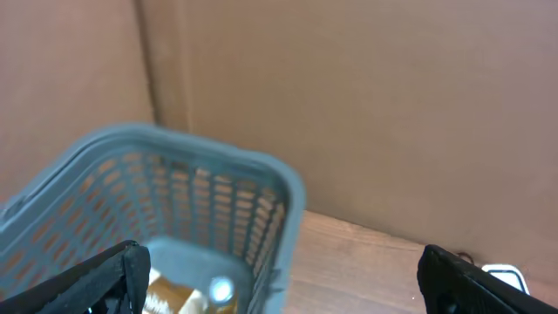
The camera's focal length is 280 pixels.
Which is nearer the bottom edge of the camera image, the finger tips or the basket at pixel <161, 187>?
The finger tips are nearer the bottom of the camera image than the basket at pixel <161, 187>.

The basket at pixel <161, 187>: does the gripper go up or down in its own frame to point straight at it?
It's down in the gripper's frame.

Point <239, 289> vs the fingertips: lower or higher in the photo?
In the photo, point <239, 289> appears lower than the fingertips.

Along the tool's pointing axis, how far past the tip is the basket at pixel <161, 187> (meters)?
The basket at pixel <161, 187> is 0.317 m ahead.

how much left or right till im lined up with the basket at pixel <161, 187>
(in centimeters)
Best guess: 19.1 cm to the left.

